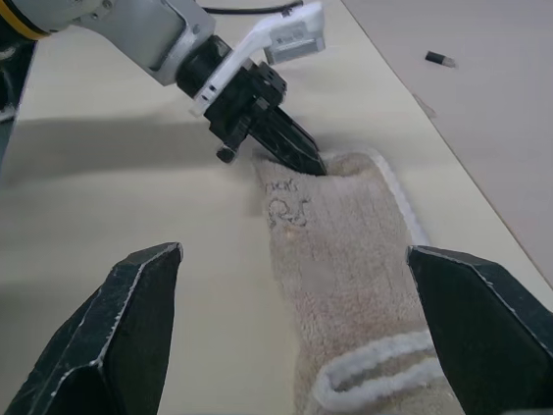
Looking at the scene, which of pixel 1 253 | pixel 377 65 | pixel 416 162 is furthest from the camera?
pixel 377 65

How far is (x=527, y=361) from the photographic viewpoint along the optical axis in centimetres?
6.2

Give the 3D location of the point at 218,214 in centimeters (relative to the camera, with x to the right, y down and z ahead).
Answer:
(-4.3, 0.5, 28.5)

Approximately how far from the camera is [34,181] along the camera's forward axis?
0.299m

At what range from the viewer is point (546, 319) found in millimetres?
64

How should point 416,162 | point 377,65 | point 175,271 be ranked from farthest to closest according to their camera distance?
point 377,65 → point 416,162 → point 175,271

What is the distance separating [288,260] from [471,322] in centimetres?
18.6

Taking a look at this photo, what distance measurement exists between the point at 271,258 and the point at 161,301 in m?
0.180

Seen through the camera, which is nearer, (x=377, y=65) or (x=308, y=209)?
(x=308, y=209)

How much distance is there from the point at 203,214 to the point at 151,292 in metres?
0.211

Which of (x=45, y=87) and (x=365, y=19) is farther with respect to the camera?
(x=365, y=19)

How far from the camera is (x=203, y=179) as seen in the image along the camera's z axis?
30.8cm

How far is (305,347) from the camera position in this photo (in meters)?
0.222

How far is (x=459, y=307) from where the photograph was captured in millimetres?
80

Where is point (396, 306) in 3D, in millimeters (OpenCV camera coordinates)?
(74, 61, 238)

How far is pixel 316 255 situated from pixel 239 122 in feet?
0.364

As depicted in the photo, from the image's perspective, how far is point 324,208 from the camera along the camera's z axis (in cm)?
29.1

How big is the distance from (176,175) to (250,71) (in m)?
0.099

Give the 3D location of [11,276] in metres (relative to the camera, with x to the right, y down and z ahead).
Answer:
(-0.173, 0.045, 0.246)

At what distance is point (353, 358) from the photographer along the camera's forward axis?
216mm

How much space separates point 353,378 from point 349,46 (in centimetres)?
38.3

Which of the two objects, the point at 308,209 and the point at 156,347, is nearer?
the point at 156,347

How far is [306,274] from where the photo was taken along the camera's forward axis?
253 millimetres
